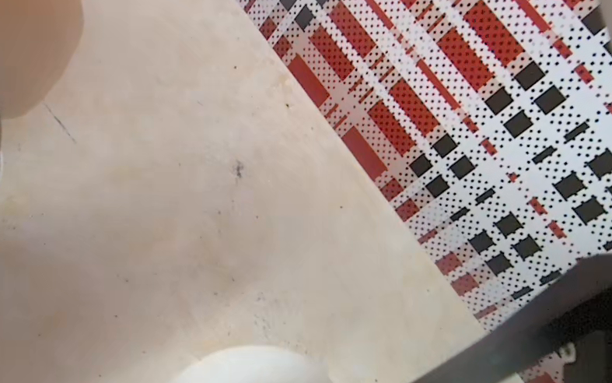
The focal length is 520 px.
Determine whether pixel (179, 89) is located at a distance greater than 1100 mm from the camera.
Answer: No.
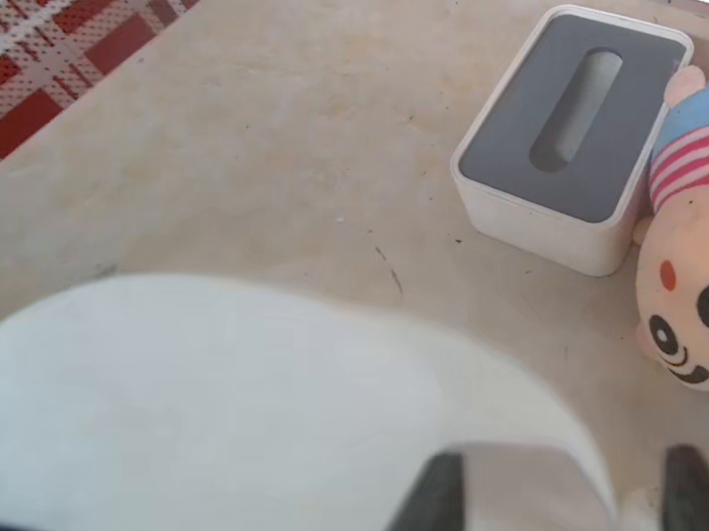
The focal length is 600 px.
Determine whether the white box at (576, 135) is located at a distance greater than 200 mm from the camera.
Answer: Yes.
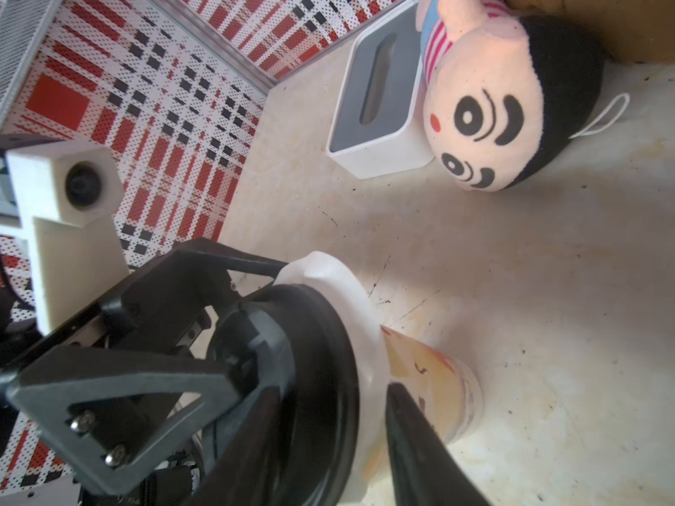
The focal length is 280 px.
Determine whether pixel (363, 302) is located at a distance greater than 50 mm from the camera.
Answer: Yes.
